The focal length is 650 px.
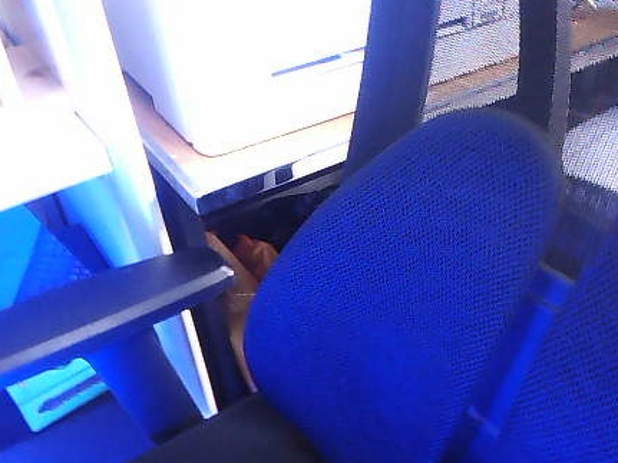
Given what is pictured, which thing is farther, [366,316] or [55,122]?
[55,122]

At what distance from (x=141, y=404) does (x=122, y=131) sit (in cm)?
27.3

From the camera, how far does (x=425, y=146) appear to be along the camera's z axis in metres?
0.42

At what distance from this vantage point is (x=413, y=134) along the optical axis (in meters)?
0.43

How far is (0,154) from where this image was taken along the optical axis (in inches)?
23.13

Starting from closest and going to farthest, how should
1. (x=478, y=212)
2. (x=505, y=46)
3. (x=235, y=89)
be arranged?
(x=478, y=212) < (x=235, y=89) < (x=505, y=46)

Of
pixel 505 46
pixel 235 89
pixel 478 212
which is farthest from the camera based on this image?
pixel 505 46

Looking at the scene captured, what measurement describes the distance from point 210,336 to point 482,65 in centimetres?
43.7

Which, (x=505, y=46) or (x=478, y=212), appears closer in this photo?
(x=478, y=212)

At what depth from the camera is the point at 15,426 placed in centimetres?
73.0

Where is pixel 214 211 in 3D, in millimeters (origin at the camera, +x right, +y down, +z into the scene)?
(-90, -19, 620)

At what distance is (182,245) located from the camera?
637 millimetres

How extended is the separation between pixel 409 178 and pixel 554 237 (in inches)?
3.82

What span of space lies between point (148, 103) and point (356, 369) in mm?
405

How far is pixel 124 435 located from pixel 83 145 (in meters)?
0.34

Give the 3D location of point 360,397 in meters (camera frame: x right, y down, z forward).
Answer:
(0.039, 0.127, 0.492)

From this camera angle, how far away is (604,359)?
330mm

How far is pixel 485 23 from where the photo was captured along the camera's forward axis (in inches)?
28.50

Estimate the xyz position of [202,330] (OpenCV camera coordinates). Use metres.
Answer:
(-0.120, 0.112, 0.736)

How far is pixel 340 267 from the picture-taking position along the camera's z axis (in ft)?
1.55

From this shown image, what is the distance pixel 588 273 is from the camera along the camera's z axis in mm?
335

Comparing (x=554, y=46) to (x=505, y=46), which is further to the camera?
(x=505, y=46)

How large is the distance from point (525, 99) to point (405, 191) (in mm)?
158
